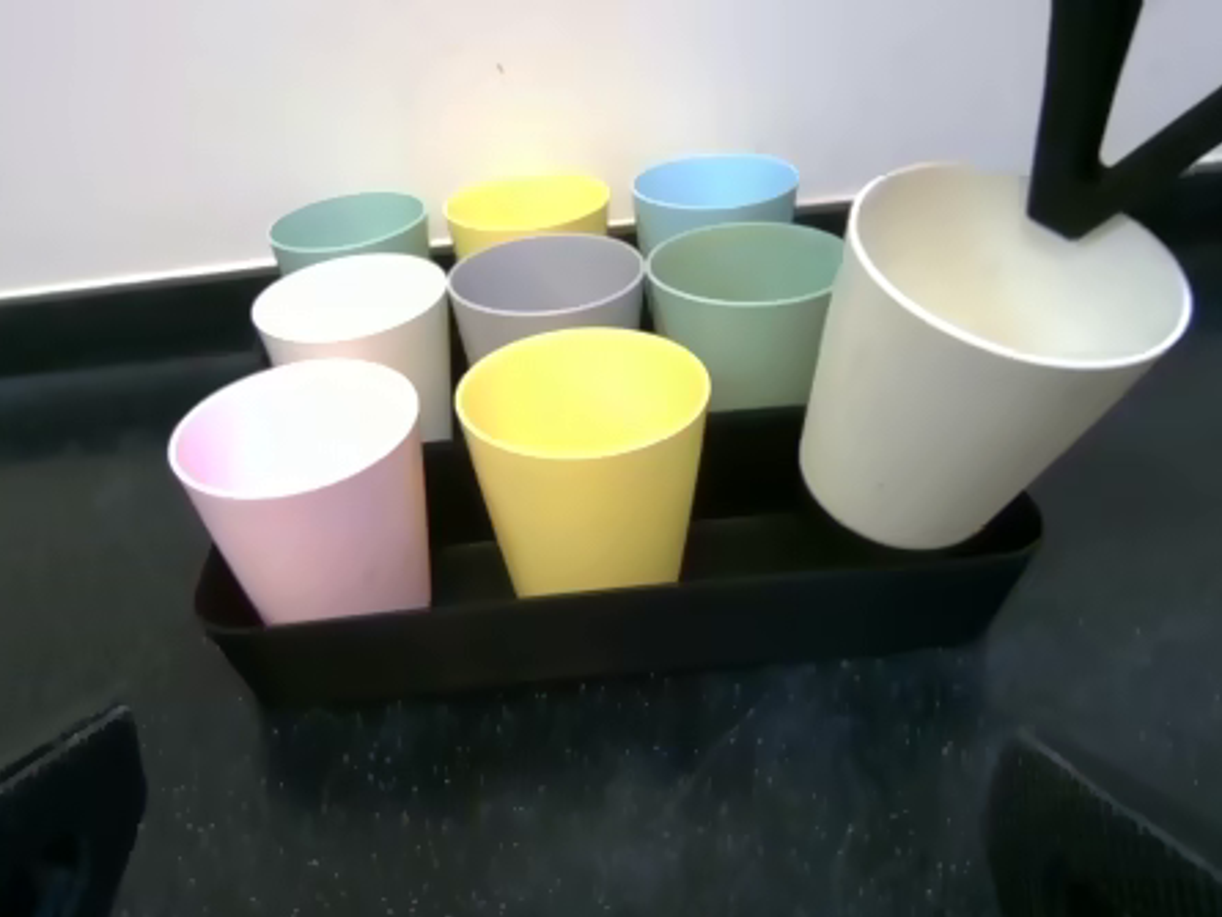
Using only one horizontal arrow key, which one, right or left, walks a crosshair from the yellow cup located at (580, 399) onto the white cup located at (915, 396)?

Right

Which way do you tap the yellow cup located at (580, 399), left or right in this view, to close the gap between it and the white cup located at (915, 396)?

Right

